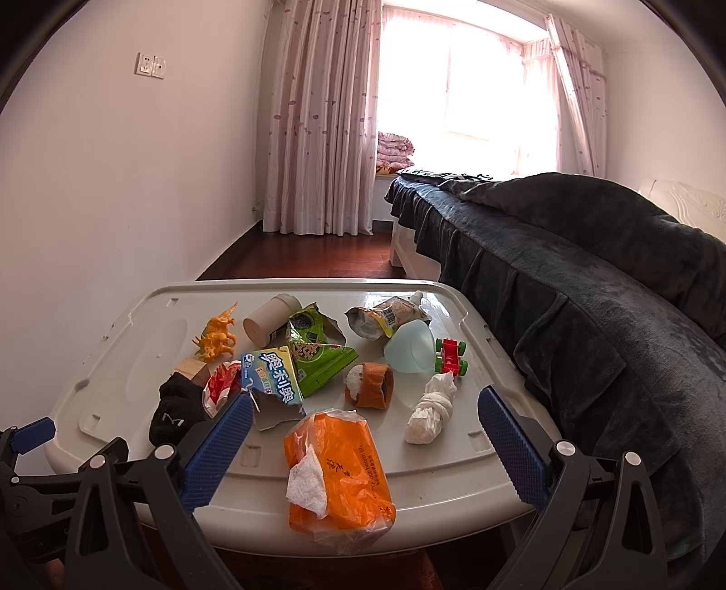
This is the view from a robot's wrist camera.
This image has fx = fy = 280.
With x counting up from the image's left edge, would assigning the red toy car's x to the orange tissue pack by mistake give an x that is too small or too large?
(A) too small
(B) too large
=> (B)
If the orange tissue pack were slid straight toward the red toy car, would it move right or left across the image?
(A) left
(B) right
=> (B)
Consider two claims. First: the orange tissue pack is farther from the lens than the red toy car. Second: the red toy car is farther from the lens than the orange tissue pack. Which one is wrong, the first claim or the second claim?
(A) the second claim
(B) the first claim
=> (B)
